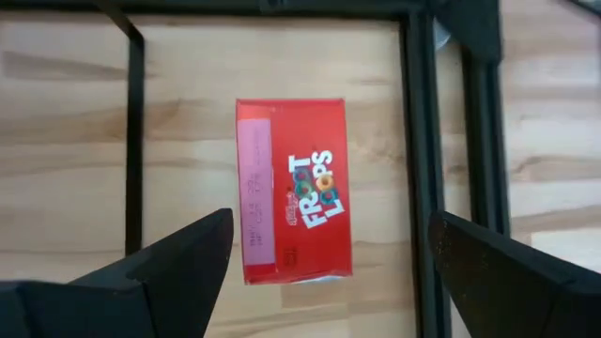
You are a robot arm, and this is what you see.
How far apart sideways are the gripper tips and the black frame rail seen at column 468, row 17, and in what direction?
right by 12.1 centimeters

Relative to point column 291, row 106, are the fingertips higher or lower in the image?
lower

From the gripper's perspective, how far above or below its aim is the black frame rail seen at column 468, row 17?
up by 8.7 centimeters

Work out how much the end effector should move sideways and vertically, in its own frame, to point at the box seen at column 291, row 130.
left by 1.6 centimeters / up by 2.9 centimeters

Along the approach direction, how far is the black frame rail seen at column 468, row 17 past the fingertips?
around 17.5 centimeters

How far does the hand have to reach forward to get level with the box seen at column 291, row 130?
around 2.2 centimeters

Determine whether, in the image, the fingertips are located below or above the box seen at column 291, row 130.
below

